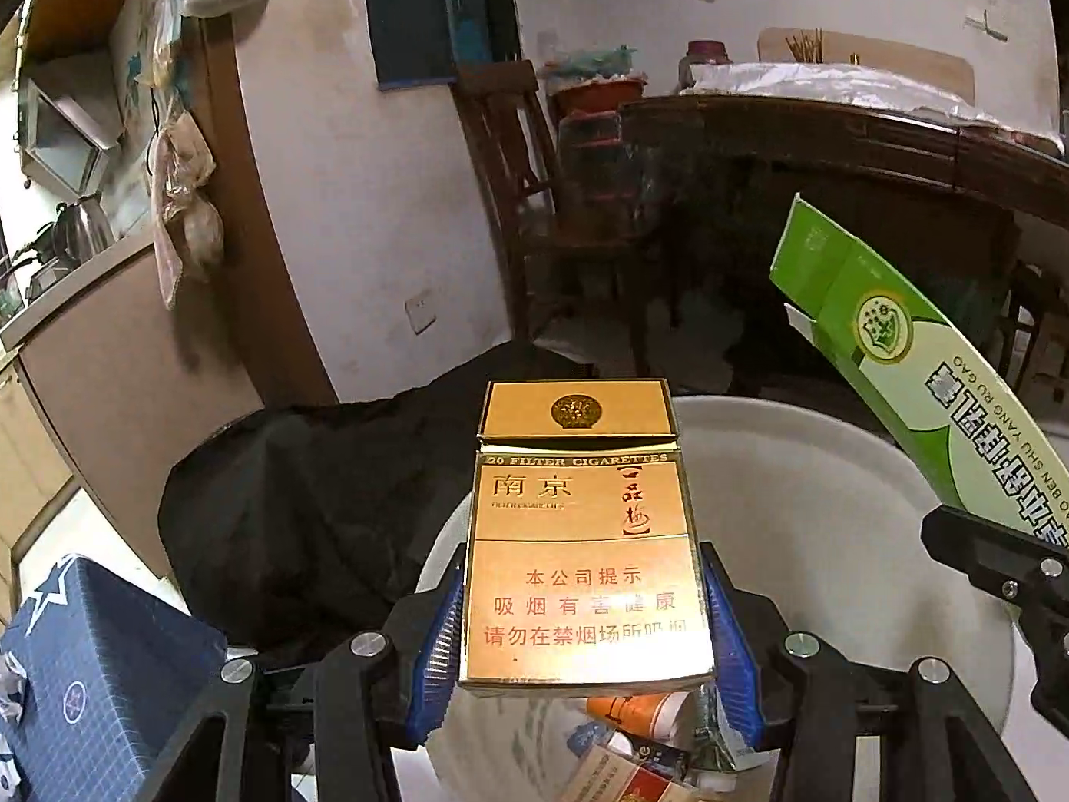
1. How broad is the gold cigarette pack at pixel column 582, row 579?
5.4 cm
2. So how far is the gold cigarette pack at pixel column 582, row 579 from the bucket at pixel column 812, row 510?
19.8 cm
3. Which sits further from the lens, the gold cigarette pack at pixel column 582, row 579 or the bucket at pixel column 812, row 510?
the bucket
